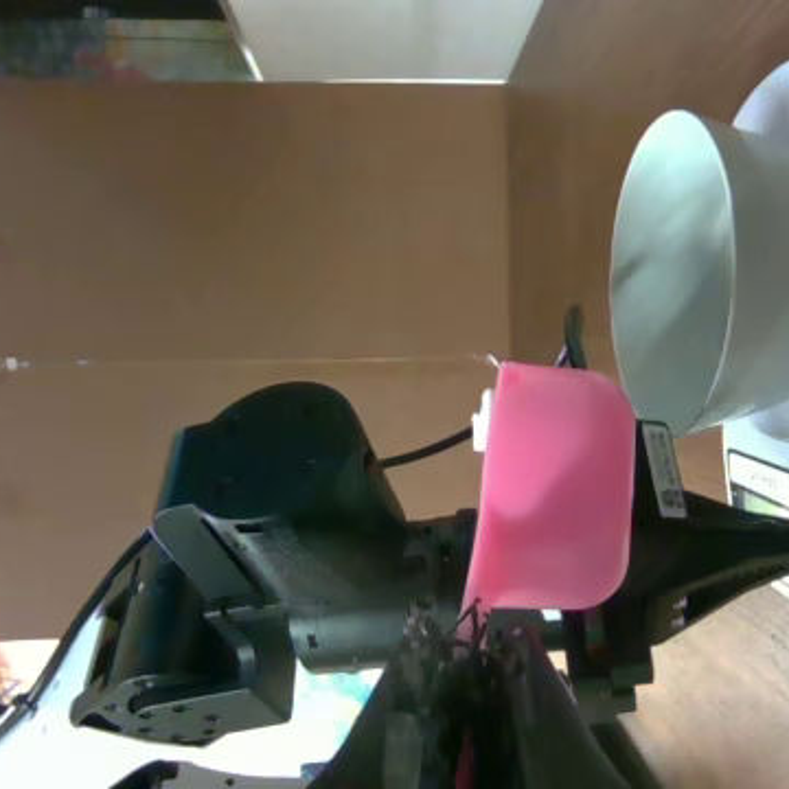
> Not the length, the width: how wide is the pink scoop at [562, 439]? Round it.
Around 0.02 m.
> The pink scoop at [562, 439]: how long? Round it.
Around 0.04 m.
